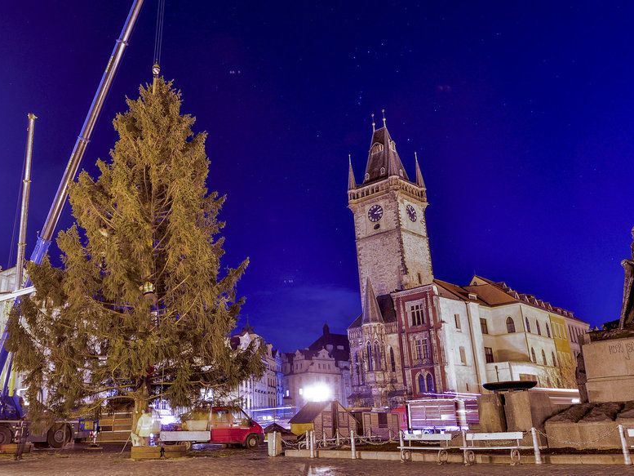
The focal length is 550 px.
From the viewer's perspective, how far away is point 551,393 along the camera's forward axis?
56899 millimetres

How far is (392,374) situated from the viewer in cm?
5960

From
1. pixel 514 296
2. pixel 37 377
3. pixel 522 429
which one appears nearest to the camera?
pixel 522 429

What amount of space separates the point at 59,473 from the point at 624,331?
49.3 feet

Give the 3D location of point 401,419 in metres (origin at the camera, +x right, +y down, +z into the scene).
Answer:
(4.56, 9.75, 29.50)

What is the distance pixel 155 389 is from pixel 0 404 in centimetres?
1085

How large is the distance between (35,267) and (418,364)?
46.7 meters

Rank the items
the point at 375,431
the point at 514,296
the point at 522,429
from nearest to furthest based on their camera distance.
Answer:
the point at 522,429 < the point at 375,431 < the point at 514,296

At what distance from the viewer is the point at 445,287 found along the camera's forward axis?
63609mm

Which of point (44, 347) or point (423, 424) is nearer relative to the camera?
point (44, 347)

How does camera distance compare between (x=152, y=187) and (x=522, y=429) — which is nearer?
(x=522, y=429)

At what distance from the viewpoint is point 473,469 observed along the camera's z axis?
11940 mm

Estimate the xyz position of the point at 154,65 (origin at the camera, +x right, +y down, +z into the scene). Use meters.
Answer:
(-6.43, -6.81, 21.44)

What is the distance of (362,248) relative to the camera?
75.4 m

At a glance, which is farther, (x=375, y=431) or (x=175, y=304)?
(x=375, y=431)

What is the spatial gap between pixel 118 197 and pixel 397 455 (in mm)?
11548

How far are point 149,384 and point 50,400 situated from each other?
9.47ft

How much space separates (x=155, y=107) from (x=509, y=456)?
15218 millimetres

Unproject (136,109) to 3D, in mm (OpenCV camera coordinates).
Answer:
(-6397, -4543, 19206)

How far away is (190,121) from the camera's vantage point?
65.3ft

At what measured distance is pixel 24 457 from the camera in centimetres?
1880

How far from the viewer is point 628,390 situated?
565 inches

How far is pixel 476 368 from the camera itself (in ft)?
196
